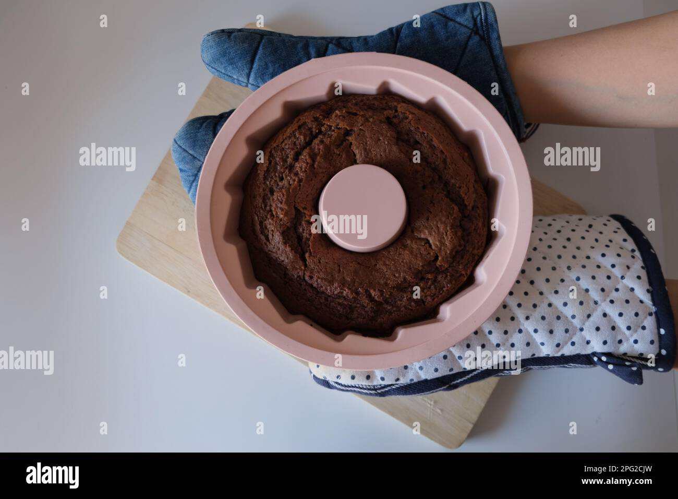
The image puts the cracked cake crust at a depth of 18 inches.
The image puts the pink silicone cake mold at a depth of 19 inches.
The image puts the point at x=664, y=389 at a depth of 28 inches.
The image puts the point at x=408, y=74 at a depth of 19 inches.
